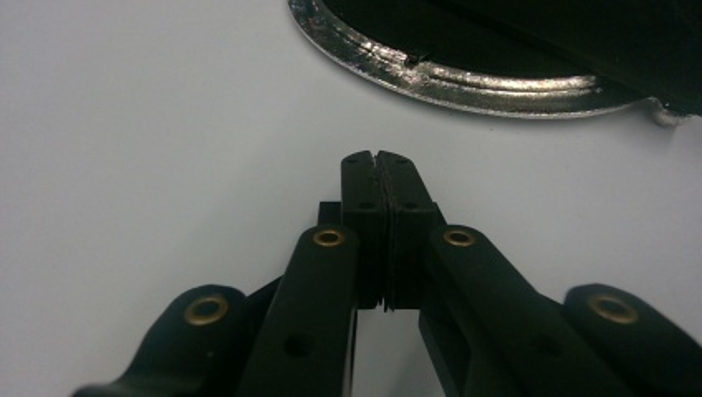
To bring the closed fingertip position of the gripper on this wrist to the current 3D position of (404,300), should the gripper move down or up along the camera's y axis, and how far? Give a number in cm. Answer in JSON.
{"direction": "down", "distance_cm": 2.8}

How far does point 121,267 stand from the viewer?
0.397 feet

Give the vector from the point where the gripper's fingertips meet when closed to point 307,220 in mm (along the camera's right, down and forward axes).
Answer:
(-20, 12, 16)

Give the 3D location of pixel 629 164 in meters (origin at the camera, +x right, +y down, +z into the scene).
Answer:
(0.097, -0.012, 0.124)

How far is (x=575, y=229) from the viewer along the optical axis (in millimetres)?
114

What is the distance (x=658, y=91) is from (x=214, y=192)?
158mm

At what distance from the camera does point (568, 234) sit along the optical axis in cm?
11.4

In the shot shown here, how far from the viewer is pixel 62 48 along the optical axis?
18.1 cm

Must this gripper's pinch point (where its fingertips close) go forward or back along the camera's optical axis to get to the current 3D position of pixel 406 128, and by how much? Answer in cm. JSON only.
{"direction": "forward", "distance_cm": 3.1}

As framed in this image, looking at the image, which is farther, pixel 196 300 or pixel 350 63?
pixel 350 63

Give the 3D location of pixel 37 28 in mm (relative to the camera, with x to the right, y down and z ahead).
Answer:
(-167, -90, 190)

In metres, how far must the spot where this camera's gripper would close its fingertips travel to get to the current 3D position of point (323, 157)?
0.034

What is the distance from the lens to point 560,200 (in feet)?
0.392

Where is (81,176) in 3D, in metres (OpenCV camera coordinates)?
(-0.107, -0.009, 0.141)

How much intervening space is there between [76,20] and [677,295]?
28.5cm

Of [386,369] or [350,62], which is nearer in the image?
[386,369]

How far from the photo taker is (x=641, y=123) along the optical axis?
0.430 feet

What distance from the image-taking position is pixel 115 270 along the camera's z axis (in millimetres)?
121

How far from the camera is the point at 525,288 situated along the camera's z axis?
0.061 m

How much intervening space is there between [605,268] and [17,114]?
24.0cm

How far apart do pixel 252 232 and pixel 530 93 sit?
0.368 ft

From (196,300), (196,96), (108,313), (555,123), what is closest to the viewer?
(196,300)

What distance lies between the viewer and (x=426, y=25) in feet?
0.468

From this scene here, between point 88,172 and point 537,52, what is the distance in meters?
0.176

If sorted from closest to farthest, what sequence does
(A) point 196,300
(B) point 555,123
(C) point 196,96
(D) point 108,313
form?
1. (A) point 196,300
2. (D) point 108,313
3. (B) point 555,123
4. (C) point 196,96

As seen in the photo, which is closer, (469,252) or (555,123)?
(469,252)

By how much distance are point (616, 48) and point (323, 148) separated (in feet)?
0.355
